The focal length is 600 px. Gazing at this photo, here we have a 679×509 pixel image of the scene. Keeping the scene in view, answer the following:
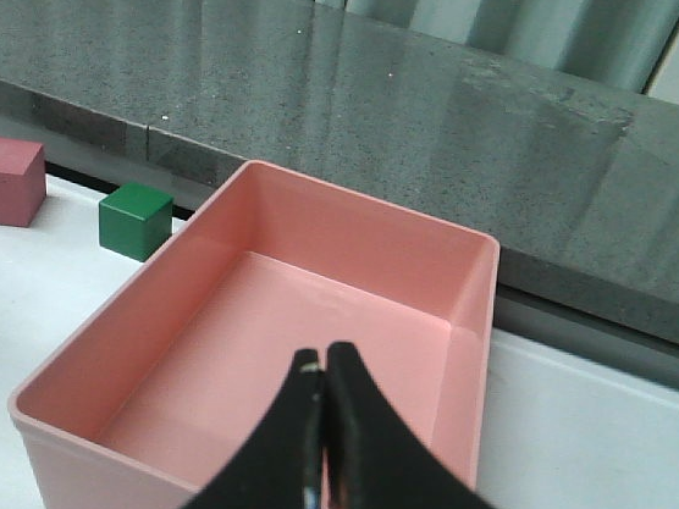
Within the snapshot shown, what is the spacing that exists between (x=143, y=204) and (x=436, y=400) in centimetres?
31.4

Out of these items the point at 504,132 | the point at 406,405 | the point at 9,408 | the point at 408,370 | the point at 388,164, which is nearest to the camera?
the point at 9,408

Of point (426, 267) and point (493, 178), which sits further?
point (493, 178)

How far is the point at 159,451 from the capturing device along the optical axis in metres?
0.405

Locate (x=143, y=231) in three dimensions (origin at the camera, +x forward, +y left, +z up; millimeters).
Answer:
(544, 179, 21)

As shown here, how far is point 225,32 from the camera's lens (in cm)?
85.2

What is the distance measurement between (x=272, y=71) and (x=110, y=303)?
48.1 cm

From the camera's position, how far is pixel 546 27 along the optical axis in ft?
3.474

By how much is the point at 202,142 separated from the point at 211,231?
123 millimetres

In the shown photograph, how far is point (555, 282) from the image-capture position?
1.797 ft

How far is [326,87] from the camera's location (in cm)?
76.8

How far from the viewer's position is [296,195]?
21.72 inches

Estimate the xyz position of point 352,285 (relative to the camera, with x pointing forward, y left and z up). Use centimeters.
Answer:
(58.9, -1.2, -3.0)

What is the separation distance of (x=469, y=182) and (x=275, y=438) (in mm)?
580

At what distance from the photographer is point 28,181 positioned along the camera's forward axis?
554 mm

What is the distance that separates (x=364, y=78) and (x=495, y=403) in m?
0.490

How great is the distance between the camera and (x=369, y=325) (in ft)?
1.811

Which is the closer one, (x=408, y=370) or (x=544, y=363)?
(x=408, y=370)

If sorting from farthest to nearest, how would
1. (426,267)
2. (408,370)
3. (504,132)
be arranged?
(504,132), (426,267), (408,370)

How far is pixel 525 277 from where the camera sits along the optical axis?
0.552 meters

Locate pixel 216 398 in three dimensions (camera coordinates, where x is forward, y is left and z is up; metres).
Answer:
(0.448, 0.091, -0.106)

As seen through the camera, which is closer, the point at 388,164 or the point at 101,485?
the point at 101,485

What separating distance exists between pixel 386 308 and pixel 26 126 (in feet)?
1.367
